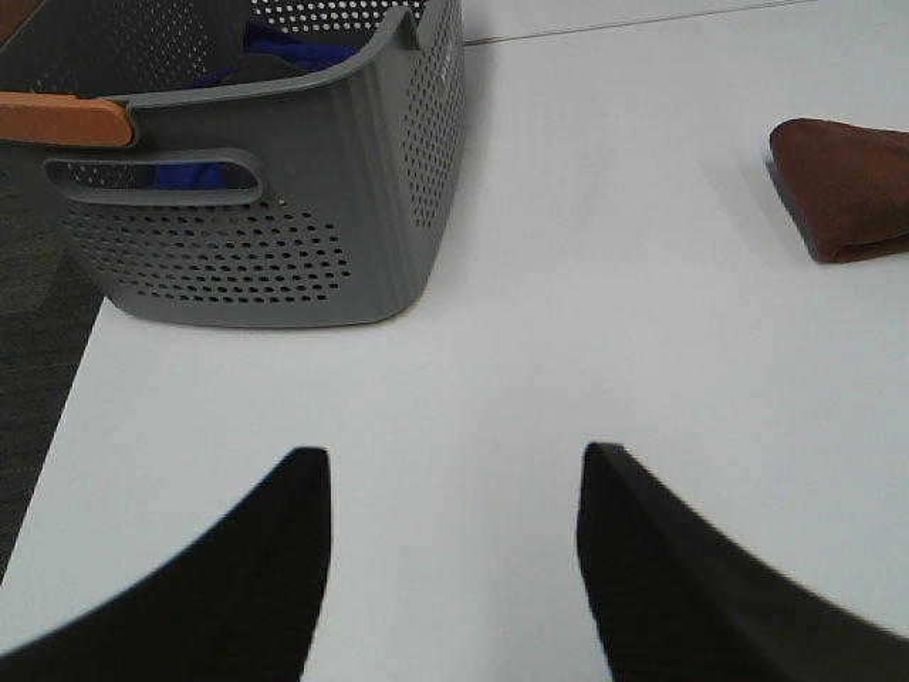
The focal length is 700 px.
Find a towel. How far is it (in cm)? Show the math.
Pixel: (848, 186)
Opposite edges: (837, 122), (837, 262)
Apparent span = 262 - 122 = 140 px
Real span ≈ 9.7 cm
Depth = focal length × real span / apparent span = 700 × 9.7 / 140 = 48.5 cm
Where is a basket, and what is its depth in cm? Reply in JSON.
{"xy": [254, 215], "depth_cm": 38.9}
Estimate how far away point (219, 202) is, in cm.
37.6
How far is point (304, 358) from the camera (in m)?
0.46
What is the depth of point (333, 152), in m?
0.36
